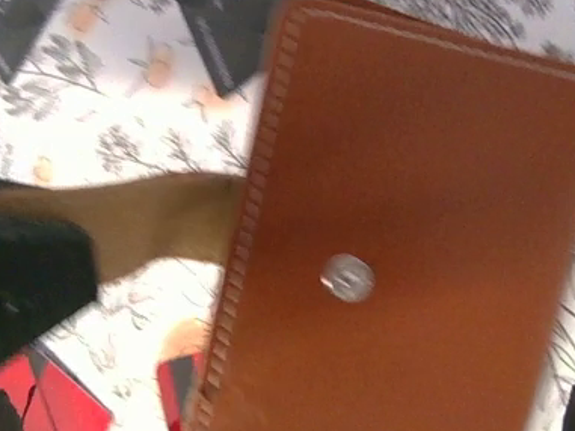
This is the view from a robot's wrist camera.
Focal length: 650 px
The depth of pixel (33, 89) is 256mm.
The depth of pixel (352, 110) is 126mm.
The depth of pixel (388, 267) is 133mm.
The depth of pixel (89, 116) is 239mm.
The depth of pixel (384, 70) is 125mm.
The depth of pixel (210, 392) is 131mm.
